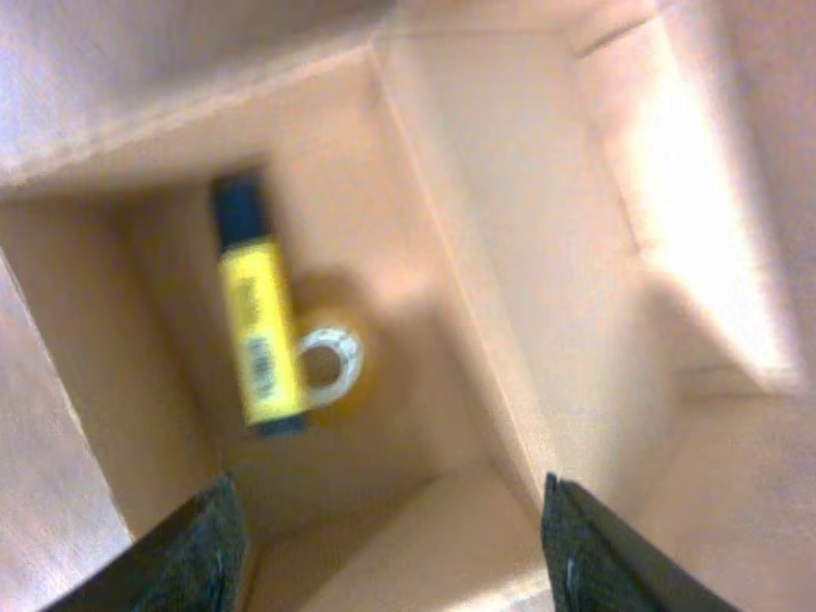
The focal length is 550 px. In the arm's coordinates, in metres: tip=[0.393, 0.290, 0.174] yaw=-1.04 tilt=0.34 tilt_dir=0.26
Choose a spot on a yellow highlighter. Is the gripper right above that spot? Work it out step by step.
Yellow highlighter: at (252, 269)
Going straight down, the gripper lands at: (362, 337)
Gap right in the picture ≈ -0.051 m
Gap up in the picture ≈ 0.035 m
Picture right, in the arm's axes = (cos(yaw), sin(yaw)) = (cos(-1.04), sin(-1.04)) = (0.506, -0.862)
Picture up, in the arm's axes = (-sin(yaw), cos(yaw)) = (0.862, 0.506)
Move = gap right × picture right + gap up × picture up = -0.051 × (0.506, -0.862) + 0.035 × (0.862, 0.506) = (0.004, 0.062) m
New position = tip + move = (0.393, 0.290) + (0.004, 0.062) = (0.397, 0.352) m
Length of the move = √(0.004² + 0.062²) = 0.062 m
Lined up (within 0.02 m)? 0.062 ≥ 0.02, so no
